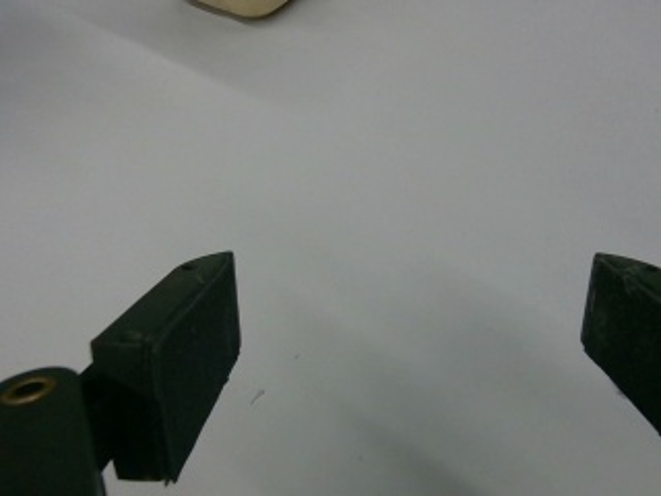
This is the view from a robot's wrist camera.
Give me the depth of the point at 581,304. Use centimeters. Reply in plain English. The point at 581,304 has a depth from the camera of 17.0 centimeters.
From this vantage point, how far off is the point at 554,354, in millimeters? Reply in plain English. In this image, the depth of the point at 554,354 is roughly 160 millimeters.
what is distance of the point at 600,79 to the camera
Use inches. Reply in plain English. The depth of the point at 600,79 is 9.6 inches.
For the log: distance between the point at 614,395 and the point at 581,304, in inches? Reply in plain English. From the point at 614,395 to the point at 581,304 it is 1.4 inches.
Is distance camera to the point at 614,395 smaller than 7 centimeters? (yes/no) no
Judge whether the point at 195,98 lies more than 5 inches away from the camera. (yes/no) yes
